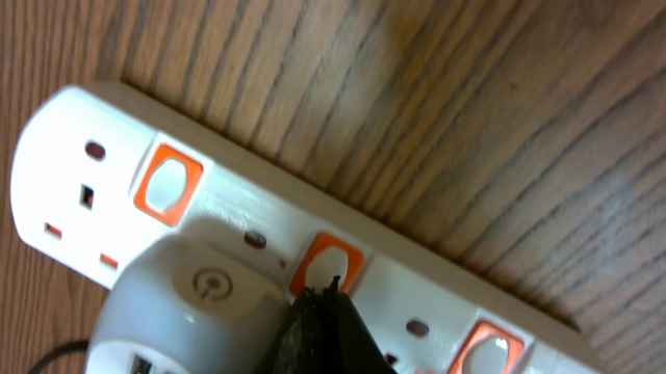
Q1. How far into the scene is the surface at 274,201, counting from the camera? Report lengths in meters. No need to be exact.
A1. about 0.10 metres

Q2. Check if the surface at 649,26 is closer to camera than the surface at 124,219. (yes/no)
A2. yes

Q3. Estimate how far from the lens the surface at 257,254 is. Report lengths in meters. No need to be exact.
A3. about 0.10 metres

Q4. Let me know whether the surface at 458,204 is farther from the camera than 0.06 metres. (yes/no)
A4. yes

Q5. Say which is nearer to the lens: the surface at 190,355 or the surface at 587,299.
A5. the surface at 190,355

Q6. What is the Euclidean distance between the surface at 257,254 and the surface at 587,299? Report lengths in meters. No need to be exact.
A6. about 0.11 metres

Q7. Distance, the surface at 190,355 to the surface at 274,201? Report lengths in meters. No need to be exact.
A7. about 0.04 metres

